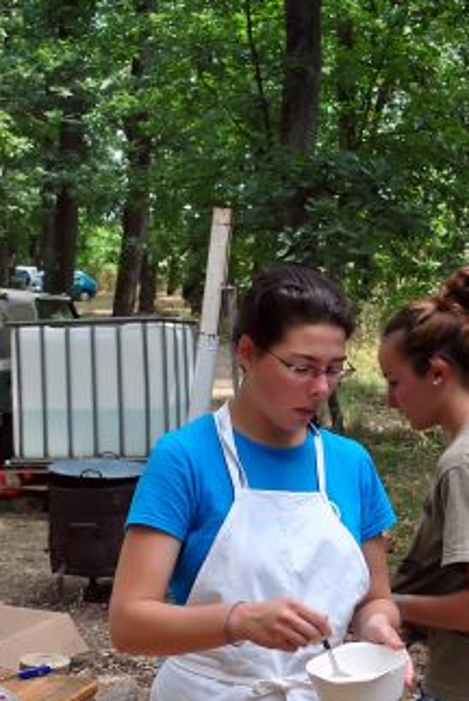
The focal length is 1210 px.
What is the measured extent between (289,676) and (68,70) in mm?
17513

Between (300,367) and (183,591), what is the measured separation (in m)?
0.45

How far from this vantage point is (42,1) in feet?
61.7

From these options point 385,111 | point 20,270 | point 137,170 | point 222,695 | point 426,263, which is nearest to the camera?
point 222,695

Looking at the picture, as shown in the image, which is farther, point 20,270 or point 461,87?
point 20,270

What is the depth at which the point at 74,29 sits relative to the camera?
64.5ft

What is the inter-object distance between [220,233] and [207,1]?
355 inches

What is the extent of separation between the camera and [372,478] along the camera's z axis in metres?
2.37

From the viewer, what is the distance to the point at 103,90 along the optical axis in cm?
1922

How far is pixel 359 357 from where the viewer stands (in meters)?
18.4

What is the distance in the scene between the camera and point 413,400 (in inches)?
108

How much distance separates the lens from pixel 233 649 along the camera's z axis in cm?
204

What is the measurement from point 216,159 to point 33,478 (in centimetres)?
643

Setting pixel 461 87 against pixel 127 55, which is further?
pixel 127 55

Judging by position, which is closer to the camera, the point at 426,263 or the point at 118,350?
the point at 118,350

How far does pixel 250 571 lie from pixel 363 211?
935cm

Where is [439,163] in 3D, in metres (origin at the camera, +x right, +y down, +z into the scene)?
(2.37, -2.15, 14.05)

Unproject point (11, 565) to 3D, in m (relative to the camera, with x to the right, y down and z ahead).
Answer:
(-1.67, 1.62, 9.11)

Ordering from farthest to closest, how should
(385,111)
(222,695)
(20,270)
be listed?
(20,270)
(385,111)
(222,695)

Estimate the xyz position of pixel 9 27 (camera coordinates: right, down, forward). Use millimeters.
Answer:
(-2993, -4311, 16808)

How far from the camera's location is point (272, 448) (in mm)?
2184

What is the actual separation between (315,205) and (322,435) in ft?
29.3

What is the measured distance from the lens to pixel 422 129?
14.6 meters
